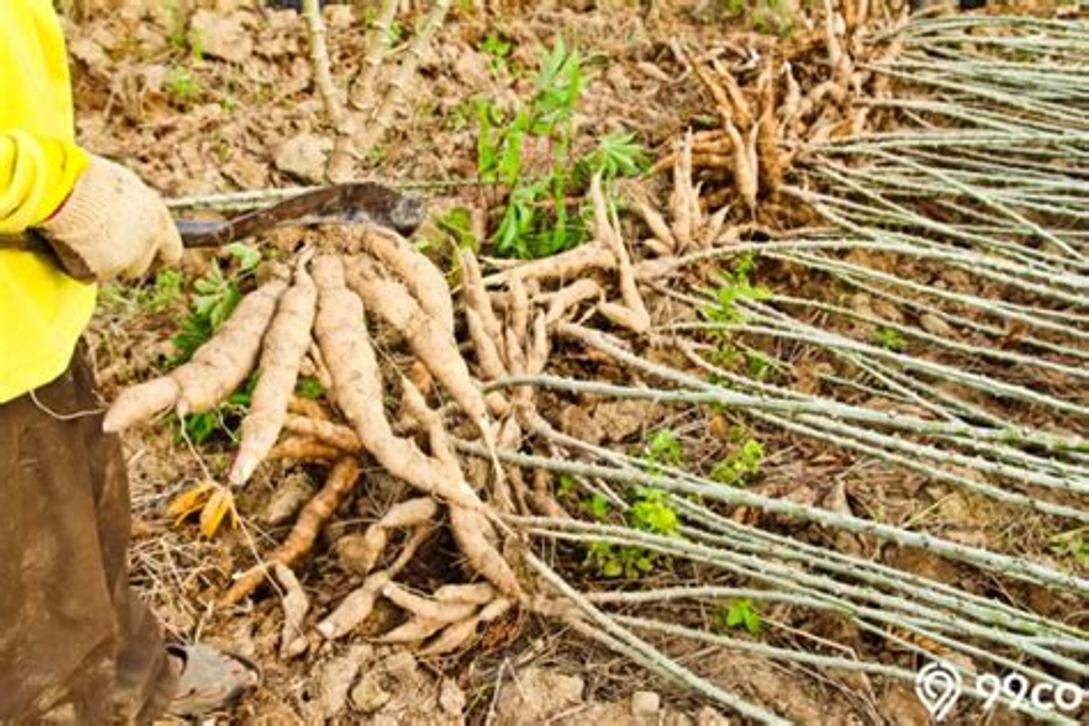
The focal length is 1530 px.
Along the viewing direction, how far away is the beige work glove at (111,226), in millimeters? Roughly 1379 mm
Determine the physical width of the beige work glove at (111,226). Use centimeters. Roughly 10 cm
